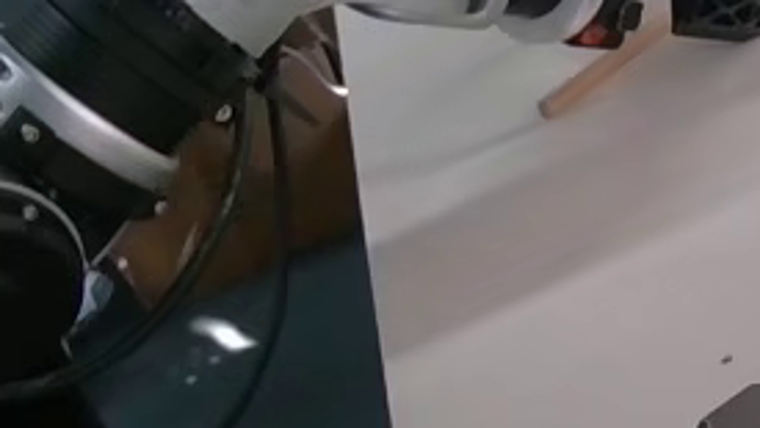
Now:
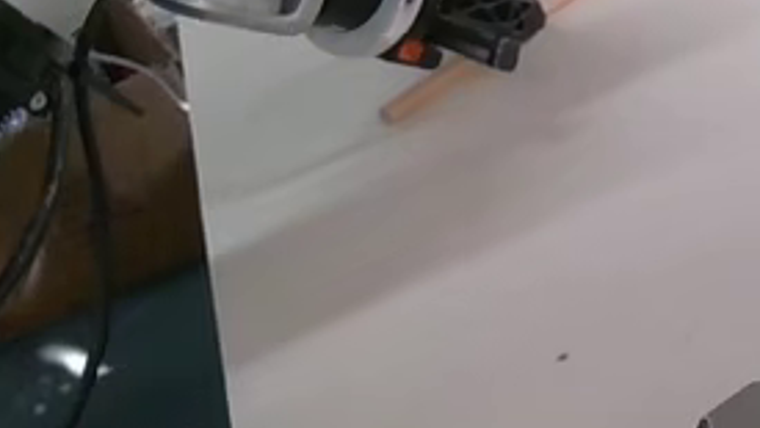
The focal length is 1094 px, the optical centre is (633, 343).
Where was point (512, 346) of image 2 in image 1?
[676, 346]
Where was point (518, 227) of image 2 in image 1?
[680, 220]
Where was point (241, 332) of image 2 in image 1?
[400, 324]
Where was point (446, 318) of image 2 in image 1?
[607, 315]
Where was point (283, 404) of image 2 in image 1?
[442, 399]
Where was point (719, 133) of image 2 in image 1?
out of view
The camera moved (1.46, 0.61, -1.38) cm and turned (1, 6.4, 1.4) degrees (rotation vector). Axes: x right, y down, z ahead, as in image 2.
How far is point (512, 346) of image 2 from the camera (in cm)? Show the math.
Same point in image 1: (676, 346)
Lens distortion: small
Without the rotation = (676, 346) rotated by (-1, -6.4, -1.4) degrees = (554, 366)
Shift in x = 554 − 512 = 42 px
Pixels from centre = 554 − 633 = -79 px
Depth = (focal length × move right − pixels from centre × move ahead) ÷ shift = (1094 × 1.46 − (-79) × (-1.38)) ÷ 42 = (1597.24 − 109.02) ÷ 42 = 1488.22 ÷ 42 = 35.4 cm
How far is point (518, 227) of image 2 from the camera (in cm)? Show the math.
Same point in image 1: (680, 220)
Lens distortion: small
Without the rotation = (680, 220) rotated by (-1, -6.4, -1.4) degrees = (555, 240)
Shift in x = 555 − 518 = 37 px
Pixels from centre = 555 − 633 = -78 px
Depth = (focal length × move right − pixels from centre × move ahead) ÷ shift = (1094 × 1.46 − (-78) × (-1.38)) ÷ 37 = (1597.24 − 107.64) ÷ 37 = 1489.6 ÷ 37 = 40.3 cm
